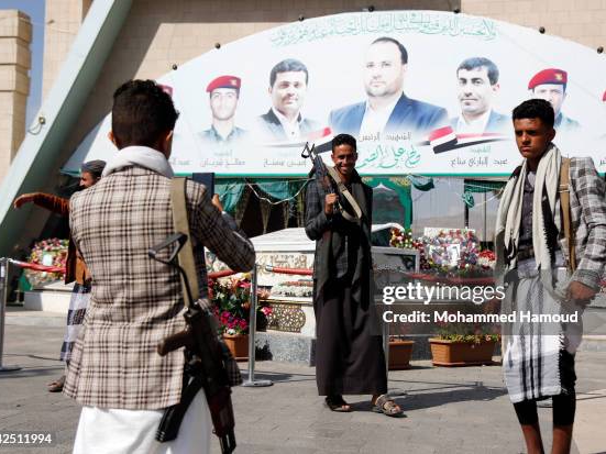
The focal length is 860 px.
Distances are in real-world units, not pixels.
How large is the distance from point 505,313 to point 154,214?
226 centimetres

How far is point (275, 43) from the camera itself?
18.8 metres

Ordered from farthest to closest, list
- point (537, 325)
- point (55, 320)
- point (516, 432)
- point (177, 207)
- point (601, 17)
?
point (601, 17)
point (55, 320)
point (516, 432)
point (537, 325)
point (177, 207)

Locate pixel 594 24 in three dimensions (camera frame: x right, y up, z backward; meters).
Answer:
(6.19, 4.30, -18.13)

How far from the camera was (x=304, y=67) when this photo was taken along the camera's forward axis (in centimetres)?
1848

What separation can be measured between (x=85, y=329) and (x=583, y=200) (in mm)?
2452

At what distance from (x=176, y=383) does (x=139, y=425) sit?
17 centimetres

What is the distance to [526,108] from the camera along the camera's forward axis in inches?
165

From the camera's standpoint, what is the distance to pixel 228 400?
8.60 feet

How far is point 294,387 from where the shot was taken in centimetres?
743

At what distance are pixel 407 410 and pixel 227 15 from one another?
51.1 feet

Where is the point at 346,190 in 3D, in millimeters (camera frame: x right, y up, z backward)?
(321, 265, -6240)

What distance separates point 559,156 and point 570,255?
0.50m

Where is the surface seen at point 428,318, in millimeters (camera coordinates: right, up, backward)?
(834, -607, -5686)

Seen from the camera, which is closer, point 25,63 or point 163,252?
point 163,252

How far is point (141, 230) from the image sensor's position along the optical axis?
2.56m

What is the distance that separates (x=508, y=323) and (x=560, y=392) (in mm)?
425

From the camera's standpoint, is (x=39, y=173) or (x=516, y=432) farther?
(x=39, y=173)

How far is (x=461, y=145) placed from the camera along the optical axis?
17228mm

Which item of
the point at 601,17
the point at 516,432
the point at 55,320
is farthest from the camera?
the point at 601,17

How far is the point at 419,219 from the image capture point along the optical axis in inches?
691

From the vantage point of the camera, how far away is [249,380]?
750 cm

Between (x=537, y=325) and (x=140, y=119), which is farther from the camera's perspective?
(x=537, y=325)
